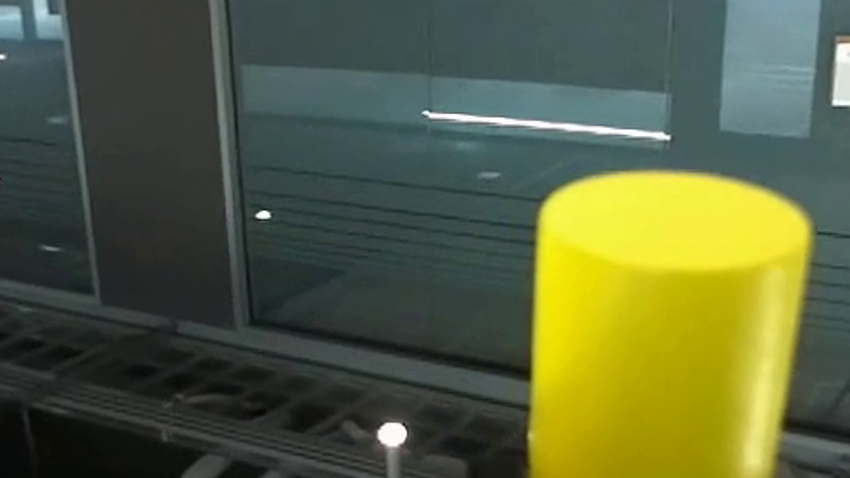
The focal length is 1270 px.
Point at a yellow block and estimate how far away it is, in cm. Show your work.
Position in the image: (673, 352)
Opposite edges: (527, 431), (776, 454)
Size in the image = √((776 − 527)² + (454 − 431)²) = 250 px
True size ≈ 2.8 cm
Depth = focal length × true size ÷ size in the image = 1270 × 2.8 ÷ 250 = 14.2 cm
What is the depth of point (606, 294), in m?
0.133
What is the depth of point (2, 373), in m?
4.396
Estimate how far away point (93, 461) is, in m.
4.225
